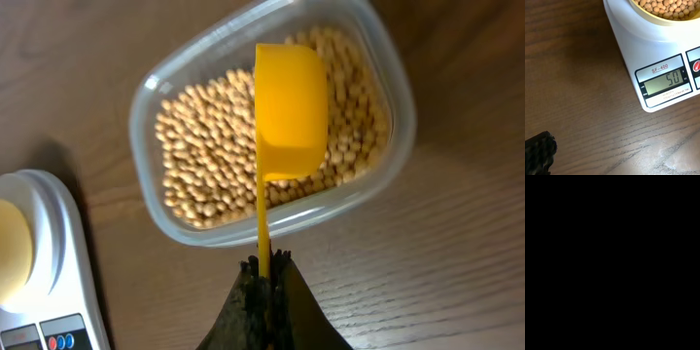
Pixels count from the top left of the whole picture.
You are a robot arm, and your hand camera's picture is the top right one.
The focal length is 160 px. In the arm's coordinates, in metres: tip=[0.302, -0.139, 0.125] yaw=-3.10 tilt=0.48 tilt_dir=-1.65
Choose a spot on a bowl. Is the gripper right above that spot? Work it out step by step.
Bowl: at (678, 12)
Where the gripper would land: (624, 112)
Error right in the picture ≈ 0.059 m
Error up in the picture ≈ 0.122 m
Picture right, in the arm's axes = (cos(yaw), sin(yaw)) = (cos(-3.10), sin(-3.10)) = (-0.999, -0.042)
Picture up, in the arm's axes = (-sin(yaw), cos(yaw)) = (0.042, -0.999)
Move = error right * picture right + error up * picture up = 0.059 * (-0.999, -0.042) + 0.122 * (0.042, -0.999) = (-0.054, -0.124) m
Target = tip + move = (0.302, -0.139) + (-0.054, -0.124) = (0.248, -0.263) m
Length of the move = sqrt((-0.054)^2 + (-0.124)^2) = 0.135 m
Lined up (within 0.02 m)? 0.135 >= 0.02, so no
